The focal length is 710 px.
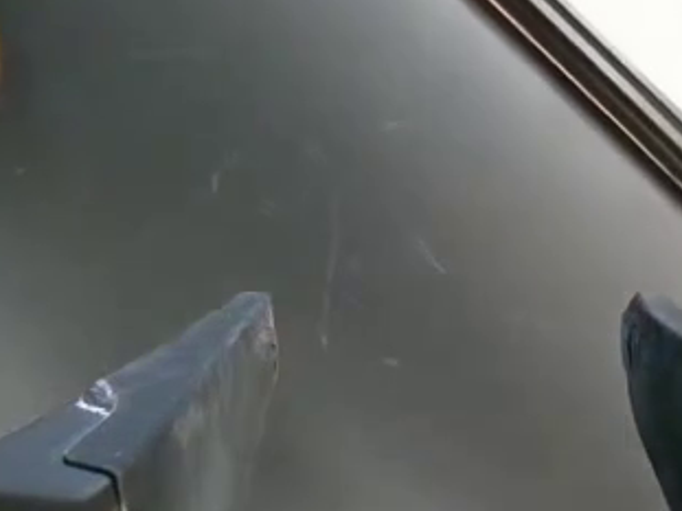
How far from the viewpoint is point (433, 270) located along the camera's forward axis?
1.071ft

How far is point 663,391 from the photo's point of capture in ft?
0.296

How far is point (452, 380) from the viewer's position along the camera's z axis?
315 mm

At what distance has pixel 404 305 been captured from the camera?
32.0cm

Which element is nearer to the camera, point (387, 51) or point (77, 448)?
point (77, 448)

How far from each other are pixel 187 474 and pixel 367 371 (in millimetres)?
238

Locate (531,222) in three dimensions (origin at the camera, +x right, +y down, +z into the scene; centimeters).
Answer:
(9.3, -1.6, 34.2)

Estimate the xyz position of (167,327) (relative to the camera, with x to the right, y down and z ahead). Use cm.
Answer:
(-7.0, 2.9, 29.9)

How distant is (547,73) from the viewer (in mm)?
366

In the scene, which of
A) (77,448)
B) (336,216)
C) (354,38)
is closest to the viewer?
(77,448)

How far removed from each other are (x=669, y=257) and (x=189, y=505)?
332mm

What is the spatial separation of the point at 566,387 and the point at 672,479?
0.245 metres

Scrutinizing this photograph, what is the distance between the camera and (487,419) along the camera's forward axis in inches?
12.35

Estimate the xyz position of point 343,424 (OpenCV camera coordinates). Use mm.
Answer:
(2, 70, 302)

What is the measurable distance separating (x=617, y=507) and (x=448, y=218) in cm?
15.0

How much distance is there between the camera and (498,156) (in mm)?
348

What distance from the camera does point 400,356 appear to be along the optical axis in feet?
1.030

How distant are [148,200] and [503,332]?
16.8 centimetres

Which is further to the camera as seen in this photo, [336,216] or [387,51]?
[387,51]

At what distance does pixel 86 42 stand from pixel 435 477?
0.800ft

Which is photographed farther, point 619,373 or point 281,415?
point 619,373

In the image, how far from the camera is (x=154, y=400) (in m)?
0.073

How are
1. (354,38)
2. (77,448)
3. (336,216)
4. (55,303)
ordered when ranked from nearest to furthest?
(77,448) < (55,303) < (336,216) < (354,38)
